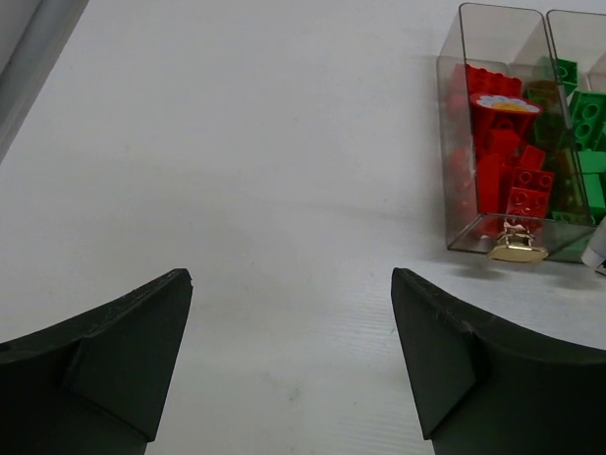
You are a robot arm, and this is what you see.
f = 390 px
Operator: If you measured from the camera, would pixel 315,409 or pixel 205,219 be closer?
A. pixel 205,219
B. pixel 315,409
Robot: B.
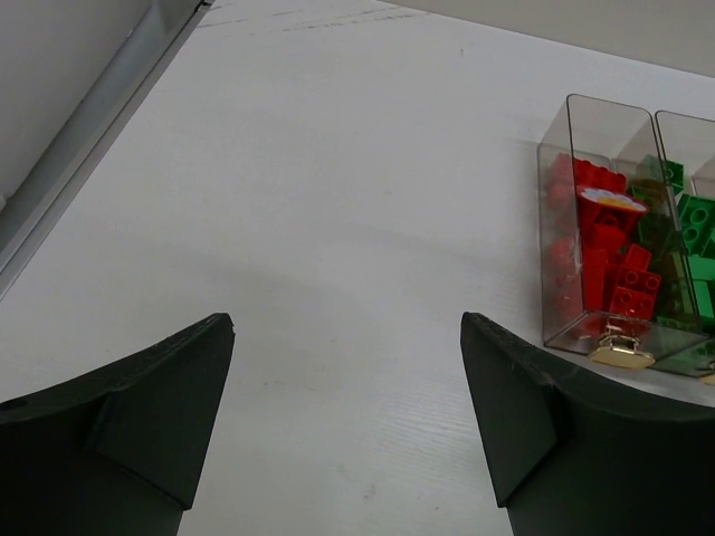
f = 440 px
Operator: If you measured from the camera, would pixel 644,208 or pixel 475,128 be closer?
A. pixel 644,208
B. pixel 475,128
Robot: A.
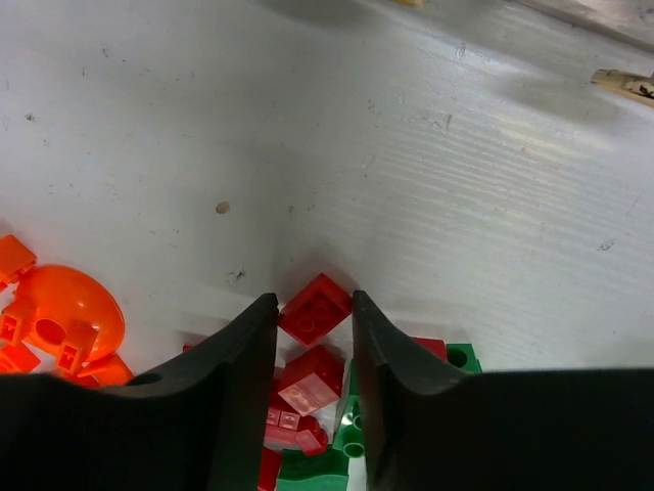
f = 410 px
Operator: If you measured from the camera, would pixel 71,24 or pixel 269,478 be closer?
A. pixel 71,24
B. pixel 269,478
Robot: A.
